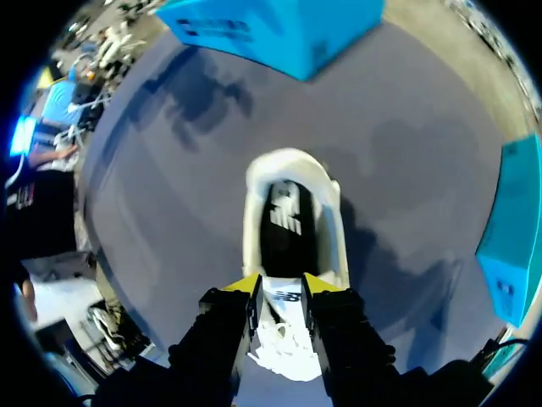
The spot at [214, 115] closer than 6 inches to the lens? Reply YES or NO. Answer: NO
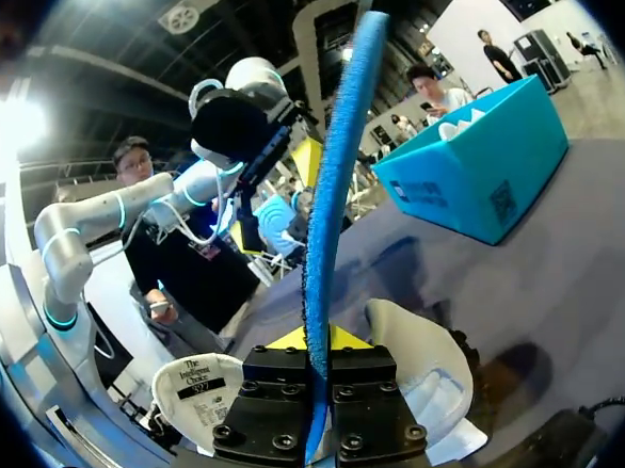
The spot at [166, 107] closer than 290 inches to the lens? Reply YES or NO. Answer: YES
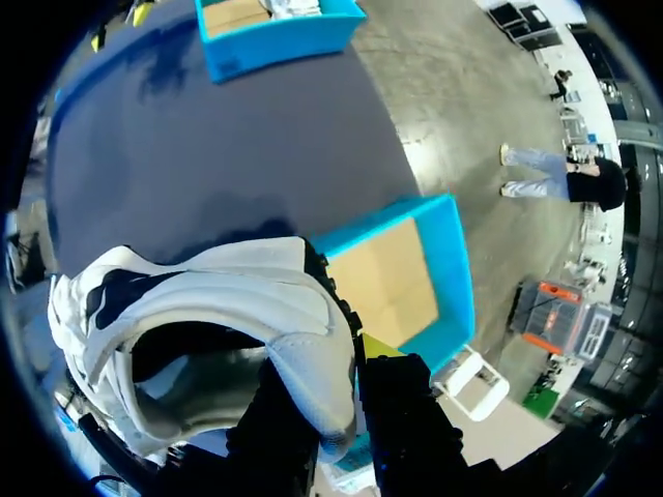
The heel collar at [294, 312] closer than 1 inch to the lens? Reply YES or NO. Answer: NO
